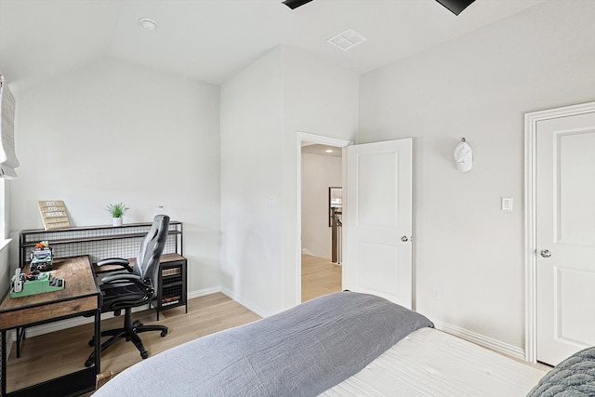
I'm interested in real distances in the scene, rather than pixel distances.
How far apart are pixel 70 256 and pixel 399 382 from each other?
3.31 m

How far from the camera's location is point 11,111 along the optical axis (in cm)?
237

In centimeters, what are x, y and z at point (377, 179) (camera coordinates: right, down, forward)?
(91, -21, 336)

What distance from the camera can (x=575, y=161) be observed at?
226 centimetres

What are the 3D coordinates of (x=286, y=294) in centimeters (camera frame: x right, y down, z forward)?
(-11, 101, 314)

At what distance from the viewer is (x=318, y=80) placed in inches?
133

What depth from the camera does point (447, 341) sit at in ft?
4.95

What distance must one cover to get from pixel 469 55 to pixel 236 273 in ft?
11.5

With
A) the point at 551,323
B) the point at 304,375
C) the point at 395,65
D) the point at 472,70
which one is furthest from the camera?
the point at 395,65

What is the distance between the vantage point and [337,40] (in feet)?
9.71

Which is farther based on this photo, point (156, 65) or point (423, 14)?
point (156, 65)

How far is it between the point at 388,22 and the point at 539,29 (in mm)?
1184

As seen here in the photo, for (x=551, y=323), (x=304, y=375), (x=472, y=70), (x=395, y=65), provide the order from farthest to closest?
(x=395, y=65), (x=472, y=70), (x=551, y=323), (x=304, y=375)

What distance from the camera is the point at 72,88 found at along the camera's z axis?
3121 mm

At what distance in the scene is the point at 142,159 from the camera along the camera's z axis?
11.7 ft

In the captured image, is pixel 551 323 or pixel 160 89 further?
pixel 160 89

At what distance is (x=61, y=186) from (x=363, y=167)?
323 cm

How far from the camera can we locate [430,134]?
307 cm

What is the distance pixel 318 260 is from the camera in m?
6.26

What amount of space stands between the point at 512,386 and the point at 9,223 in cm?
391

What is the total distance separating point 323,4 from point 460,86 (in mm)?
1511

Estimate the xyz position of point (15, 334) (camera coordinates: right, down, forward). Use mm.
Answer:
(-2567, 1235, 2711)

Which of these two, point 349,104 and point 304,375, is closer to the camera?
point 304,375
